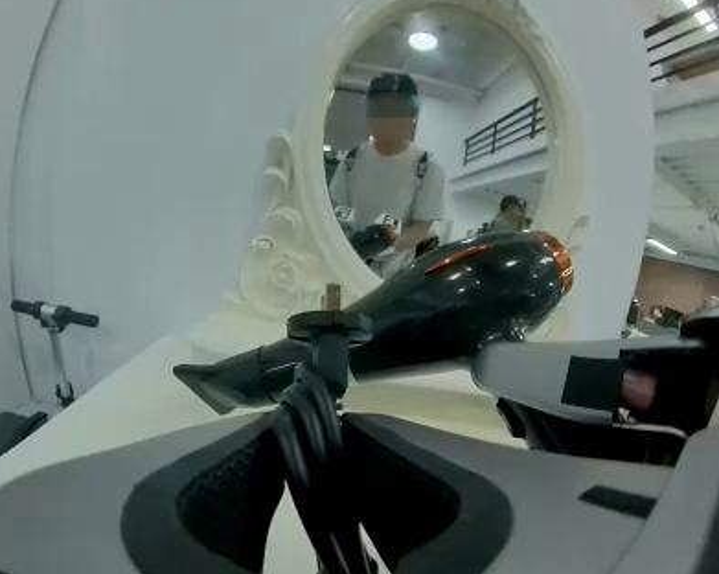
The spot at pixel (72, 361) sits 0.480m from the camera.
The distance separating the spot at pixel (159, 333) and the spot at pixel (251, 341) is roughly 0.275m.
In terms of distance to the camera, between the spot at pixel (543, 401) and the spot at pixel (159, 333) the larger belongs to the spot at pixel (159, 333).
By my estimate, the spot at pixel (118, 54) is 0.347m from the camera.
From the lens, the spot at pixel (251, 341) is about 0.398m away.
Measured from the camera, the spot at pixel (94, 87) is 0.357m away.
